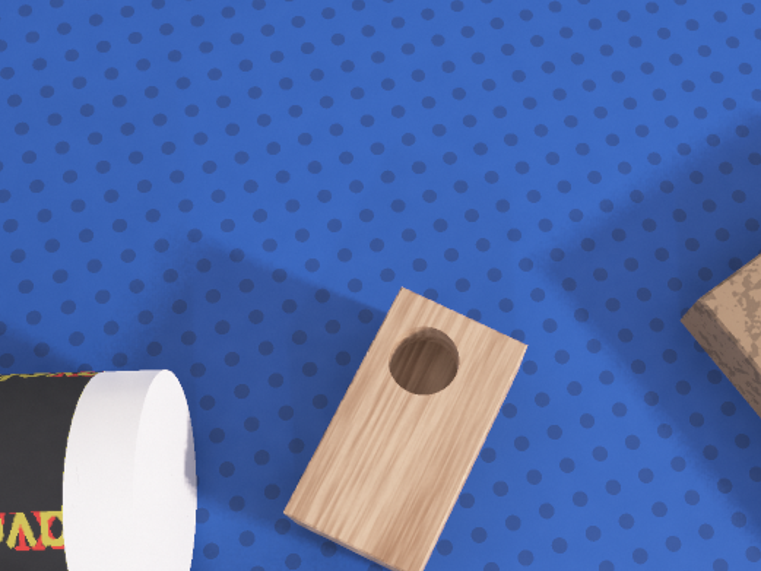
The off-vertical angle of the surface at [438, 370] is 90 deg.
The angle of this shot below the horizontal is 71 deg.
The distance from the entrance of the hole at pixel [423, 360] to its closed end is 14 mm.
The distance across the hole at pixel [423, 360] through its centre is 19 mm.
